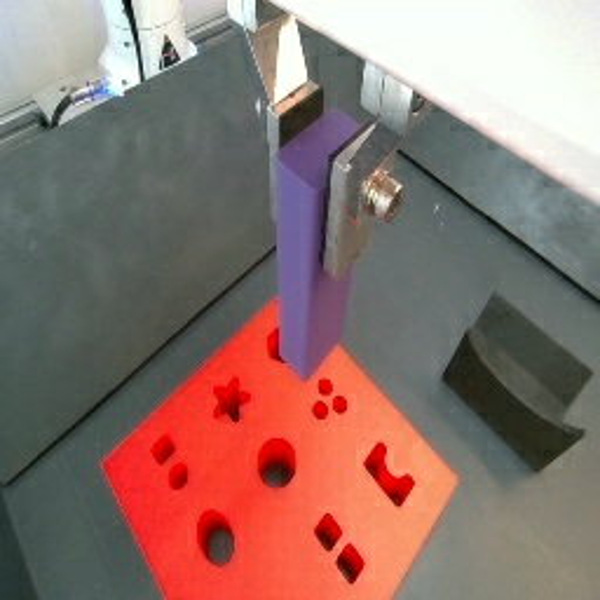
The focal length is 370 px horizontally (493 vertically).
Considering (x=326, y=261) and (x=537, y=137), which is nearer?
(x=537, y=137)

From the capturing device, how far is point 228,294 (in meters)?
0.485

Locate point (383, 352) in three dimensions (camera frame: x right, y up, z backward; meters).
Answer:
(0.110, -0.046, -0.449)

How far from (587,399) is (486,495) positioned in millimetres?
169

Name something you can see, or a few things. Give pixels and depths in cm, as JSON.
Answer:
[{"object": "red block", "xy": [282, 418], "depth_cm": 35.3}]

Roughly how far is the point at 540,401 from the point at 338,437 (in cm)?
24.8

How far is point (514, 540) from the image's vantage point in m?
0.353

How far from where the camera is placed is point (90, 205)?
15.18 inches

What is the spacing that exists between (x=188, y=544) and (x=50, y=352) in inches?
8.30

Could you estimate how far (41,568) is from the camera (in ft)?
1.089

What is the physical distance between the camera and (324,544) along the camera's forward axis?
335 mm

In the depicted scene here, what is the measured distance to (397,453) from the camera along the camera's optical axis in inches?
13.35

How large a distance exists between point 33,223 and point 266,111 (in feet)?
1.101

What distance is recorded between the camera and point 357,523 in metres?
0.310

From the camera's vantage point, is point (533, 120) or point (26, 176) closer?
point (533, 120)

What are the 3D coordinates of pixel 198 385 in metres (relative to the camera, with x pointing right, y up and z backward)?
(-0.095, -0.062, -0.366)

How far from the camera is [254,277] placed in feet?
1.636

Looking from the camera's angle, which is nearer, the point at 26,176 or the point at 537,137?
the point at 537,137
